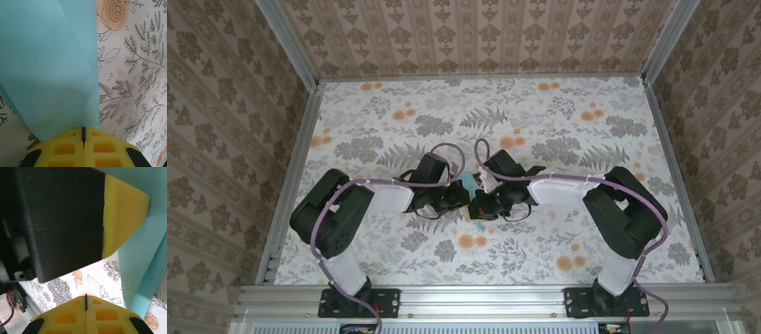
left or right to line up w/ the turquoise paper sheet @ (45,62)?
[A] left
[B] right
-> A
As seen by the hand camera, should the hand move up or down to line up on the turquoise paper sheet @ (45,62)?
[A] down
[B] up
-> B
